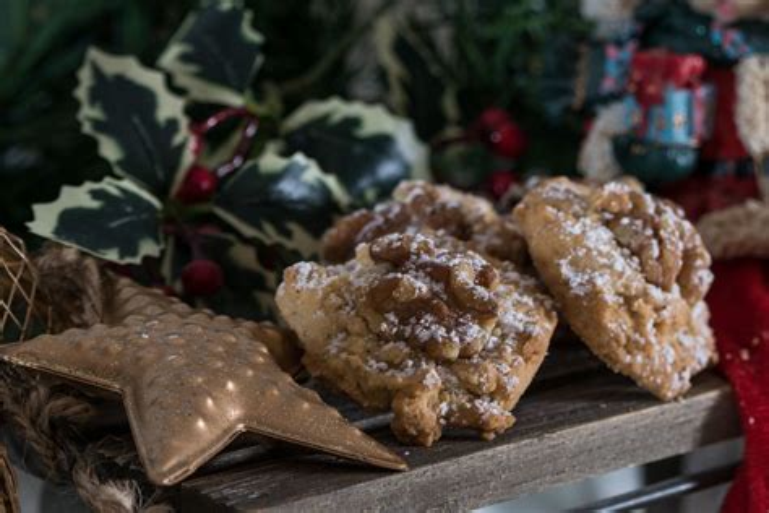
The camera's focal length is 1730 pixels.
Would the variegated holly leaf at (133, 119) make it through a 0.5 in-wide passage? no
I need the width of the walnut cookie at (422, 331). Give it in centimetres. About 5.7 cm across.
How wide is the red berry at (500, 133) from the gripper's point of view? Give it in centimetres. I'd estimate 1.1 cm.
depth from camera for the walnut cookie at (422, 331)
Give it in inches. Maybe 14.2 in.
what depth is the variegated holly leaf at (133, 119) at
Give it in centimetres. 43.5 cm.
